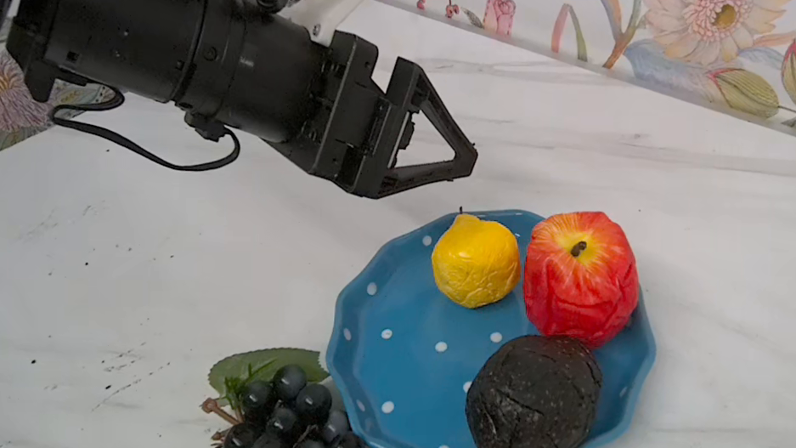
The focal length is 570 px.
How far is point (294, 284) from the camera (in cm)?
42.0
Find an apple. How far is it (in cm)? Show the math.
Pixel: (578, 260)
Endpoints: (523, 280), (638, 280)
Apparent span = 638 - 523 = 115 px
Physical span ~ 6.3 cm
Distance = focal length * physical span / apparent span = 570 * 6.3 / 115 = 31.2 cm
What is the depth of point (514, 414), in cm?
26.5
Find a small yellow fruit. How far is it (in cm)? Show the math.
Pixel: (476, 253)
Endpoints: (449, 297), (505, 227)
Apparent span = sqrt((505 - 449)**2 + (297 - 227)**2) = 90 px
Physical span ~ 5.5 cm
Distance = focal length * physical span / apparent span = 570 * 5.5 / 90 = 34.8 cm
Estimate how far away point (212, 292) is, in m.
0.421
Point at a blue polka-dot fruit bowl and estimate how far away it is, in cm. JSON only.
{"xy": [414, 345], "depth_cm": 36.3}
